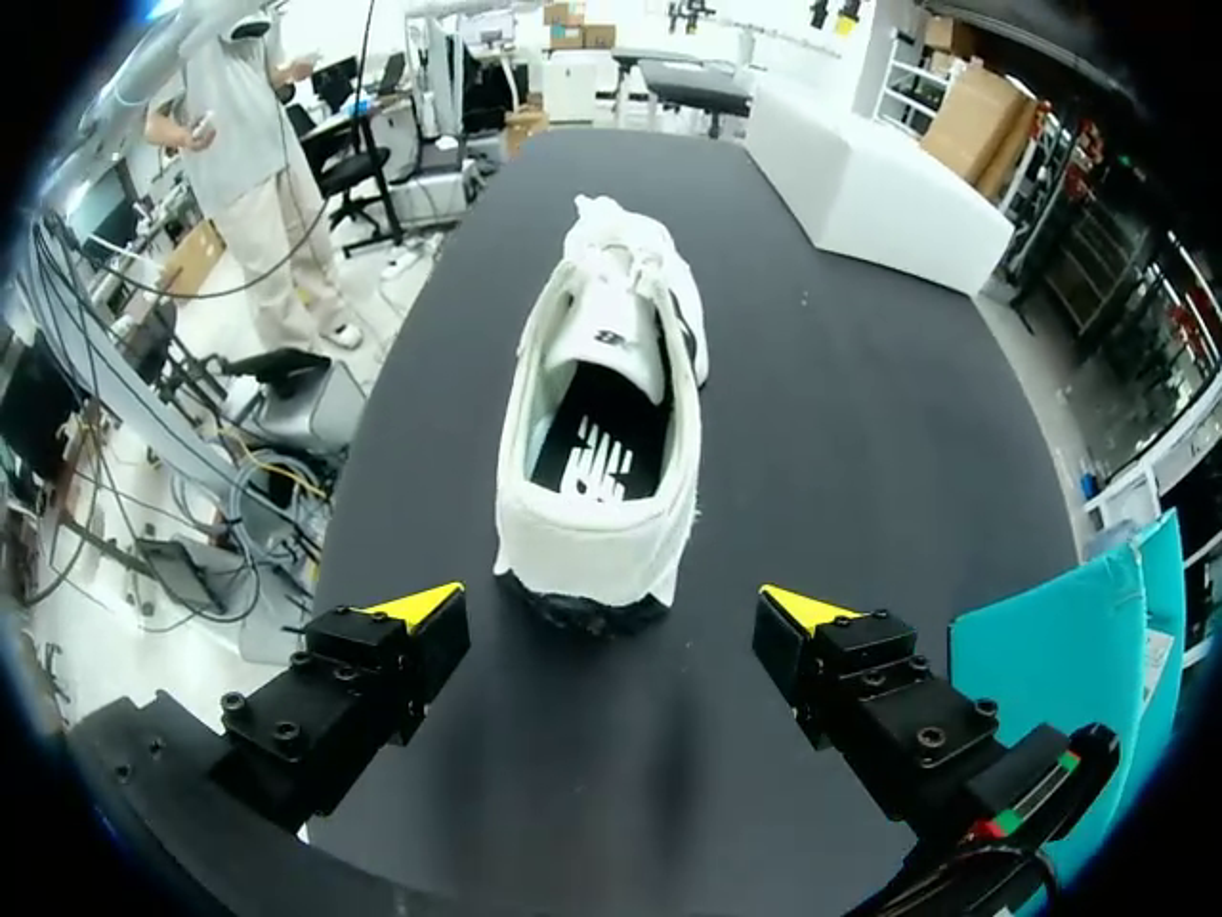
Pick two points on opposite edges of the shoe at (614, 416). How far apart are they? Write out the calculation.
True span ≈ 7.9 cm
Edge pixels: (506, 408), (701, 423)
Span in the image = √((701 − 506)² + (423 − 408)²) = 196 px
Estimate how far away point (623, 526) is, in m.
0.12
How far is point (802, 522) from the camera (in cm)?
22.3
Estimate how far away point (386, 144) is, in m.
1.54
